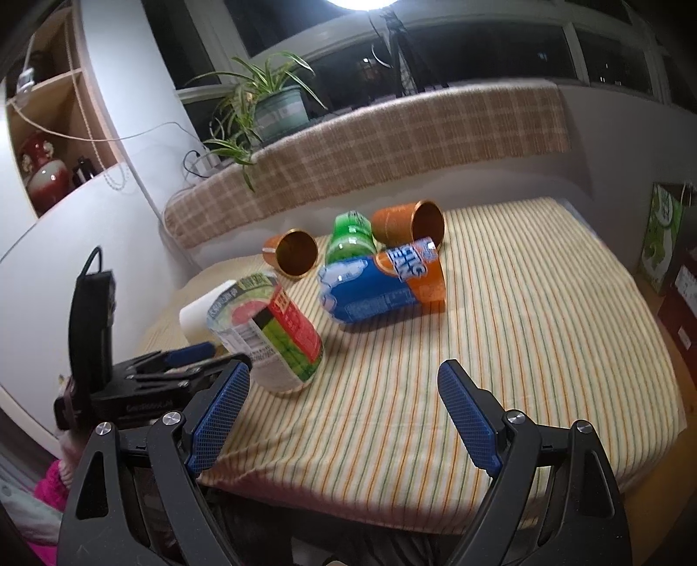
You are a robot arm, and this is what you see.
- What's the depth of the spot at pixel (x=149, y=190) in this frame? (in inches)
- 22.1 in
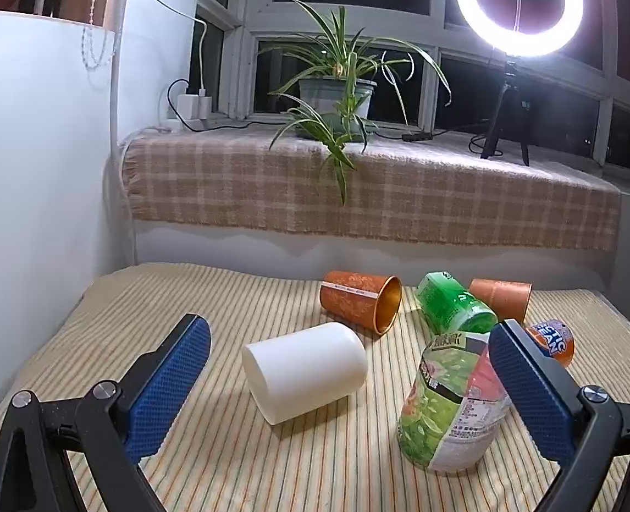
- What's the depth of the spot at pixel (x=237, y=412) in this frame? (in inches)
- 11.1 in
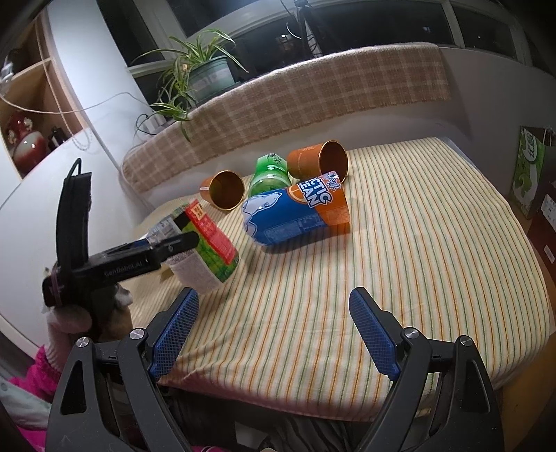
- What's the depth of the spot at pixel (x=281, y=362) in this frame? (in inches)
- 6.6 in
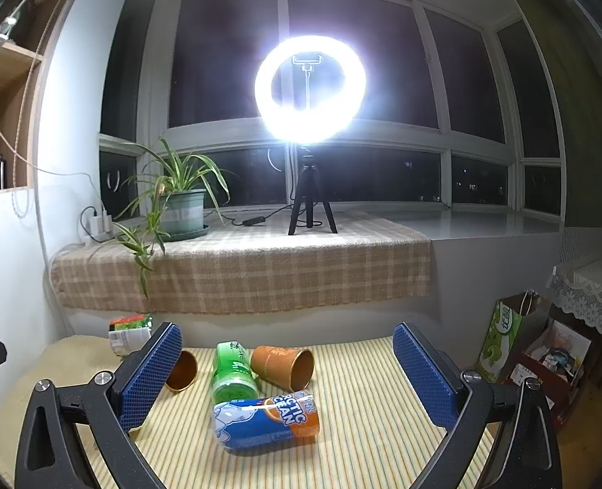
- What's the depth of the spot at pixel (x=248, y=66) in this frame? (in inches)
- 41.0 in
